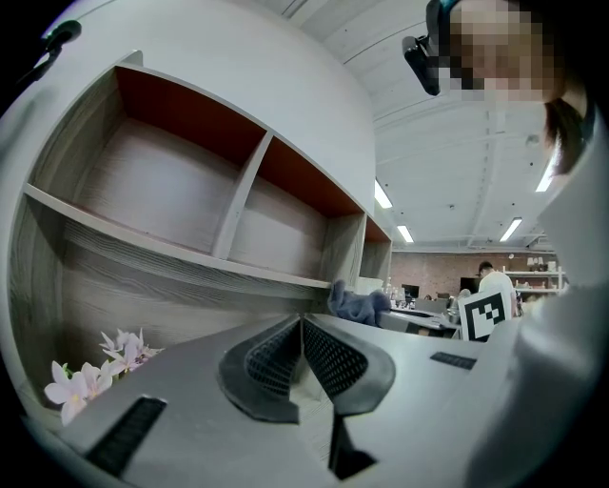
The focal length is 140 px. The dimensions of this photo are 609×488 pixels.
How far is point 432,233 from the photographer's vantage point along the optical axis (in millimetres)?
3298

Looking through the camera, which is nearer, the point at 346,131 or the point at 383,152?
the point at 346,131

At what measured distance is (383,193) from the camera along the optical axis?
79.10 inches

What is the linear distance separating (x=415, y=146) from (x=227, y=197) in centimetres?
239.2

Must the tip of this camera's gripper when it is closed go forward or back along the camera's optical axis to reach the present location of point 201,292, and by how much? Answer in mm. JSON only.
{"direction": "forward", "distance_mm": 124}

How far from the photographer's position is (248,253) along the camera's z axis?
1.008 ft

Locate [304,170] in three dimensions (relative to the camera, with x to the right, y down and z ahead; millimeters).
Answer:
(6, -147, 267)

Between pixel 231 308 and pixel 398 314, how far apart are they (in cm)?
31.2

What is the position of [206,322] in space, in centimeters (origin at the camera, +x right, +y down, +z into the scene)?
(-19.3, 15.9, 23.7)

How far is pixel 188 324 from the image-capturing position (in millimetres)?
215

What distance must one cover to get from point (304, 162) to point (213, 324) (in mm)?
369

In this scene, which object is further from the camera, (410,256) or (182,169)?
(410,256)

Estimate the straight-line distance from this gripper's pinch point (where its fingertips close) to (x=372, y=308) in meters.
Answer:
0.15

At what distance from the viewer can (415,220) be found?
304.3cm

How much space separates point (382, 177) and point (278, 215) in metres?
2.60

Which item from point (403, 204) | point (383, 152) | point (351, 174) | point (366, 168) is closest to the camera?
point (351, 174)

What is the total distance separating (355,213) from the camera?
0.40m

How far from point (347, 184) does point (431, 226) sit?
4066 mm

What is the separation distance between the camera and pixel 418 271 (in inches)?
143.21

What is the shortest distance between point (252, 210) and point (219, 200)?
7.6 cm

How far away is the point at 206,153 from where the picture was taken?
241mm

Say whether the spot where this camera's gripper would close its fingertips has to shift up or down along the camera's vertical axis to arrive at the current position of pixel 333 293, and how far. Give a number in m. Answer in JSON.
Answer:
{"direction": "down", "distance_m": 0.046}

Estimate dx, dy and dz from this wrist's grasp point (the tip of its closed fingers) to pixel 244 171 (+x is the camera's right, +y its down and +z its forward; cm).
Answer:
(-10.3, -17.3, 10.2)

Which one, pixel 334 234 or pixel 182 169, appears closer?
pixel 182 169

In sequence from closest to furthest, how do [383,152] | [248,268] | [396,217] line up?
[248,268]
[383,152]
[396,217]

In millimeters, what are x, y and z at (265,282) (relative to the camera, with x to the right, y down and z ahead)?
(-82, 87, 310)

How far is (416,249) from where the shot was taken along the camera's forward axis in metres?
3.76
